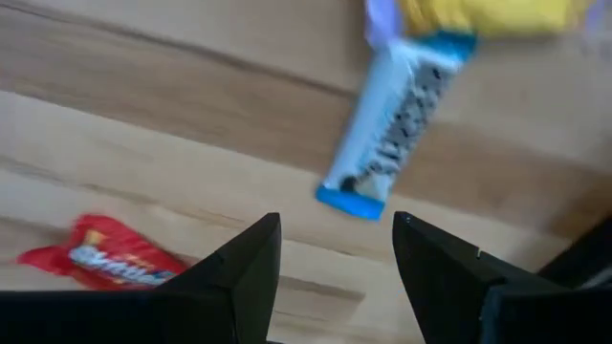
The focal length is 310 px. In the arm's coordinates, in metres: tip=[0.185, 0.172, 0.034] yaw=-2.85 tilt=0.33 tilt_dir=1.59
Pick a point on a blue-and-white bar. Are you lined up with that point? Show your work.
Blue-and-white bar: pixel (397, 134)
Going straight down, the gripper lands at: (343, 162)
Gap right in the image ~ 0.020 m
Gap up in the image ~ 0.016 m
Image right, in the arm's axes = (cos(yaw), sin(yaw)) = (cos(-2.85), sin(-2.85)) = (-0.958, -0.287)
Image up, in the arm's axes = (-sin(yaw), cos(yaw)) = (0.287, -0.958)
Move = gap right * image right + gap up * image up = 0.020 * (-0.958, -0.287) + 0.016 * (0.287, -0.958) = (-0.015, -0.021) m
New position = tip + move = (0.185, 0.172) + (-0.015, -0.021) = (0.170, 0.151) m
Length of the move = sqrt((-0.015)**2 + (-0.021)**2) = 0.026 m
Lined up (within 0.02 m)? 0.026 >= 0.02, so no
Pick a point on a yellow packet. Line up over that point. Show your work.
Yellow packet: pixel (488, 14)
Going straight down, the gripper lands at: (343, 162)
Gap right in the image ~ 0.041 m
Gap up in the image ~ 0.061 m
Image right, in the arm's axes = (cos(yaw), sin(yaw)) = (cos(-2.85), sin(-2.85)) = (-0.958, -0.287)
Image up, in the arm's axes = (-sin(yaw), cos(yaw)) = (0.287, -0.958)
Move = gap right * image right + gap up * image up = 0.041 * (-0.958, -0.287) + 0.061 * (0.287, -0.958) = (-0.022, -0.070) m
New position = tip + move = (0.185, 0.172) + (-0.022, -0.070) = (0.163, 0.102) m
Length of the move = sqrt((-0.022)**2 + (-0.070)**2) = 0.073 m
Lined up already (within 0.02 m)? 0.073 >= 0.02, so no
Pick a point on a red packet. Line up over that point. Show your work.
Red packet: pixel (105, 258)
Going straight down, the gripper lands at: (343, 162)
Gap right in the image ~ -0.133 m
Gap up in the image ~ -0.069 m
Image right, in the arm's axes = (cos(yaw), sin(yaw)) = (cos(-2.85), sin(-2.85)) = (-0.958, -0.287)
Image up, in the arm's axes = (-sin(yaw), cos(yaw)) = (0.287, -0.958)
Move = gap right * image right + gap up * image up = -0.133 * (-0.958, -0.287) + (-0.069) * (0.287, -0.958) = (0.108, 0.104) m
New position = tip + move = (0.185, 0.172) + (0.108, 0.104) = (0.293, 0.276) m
Length of the move = sqrt(0.108**2 + 0.104**2) = 0.150 m
Lined up already (within 0.02 m)? 0.150 >= 0.02, so no
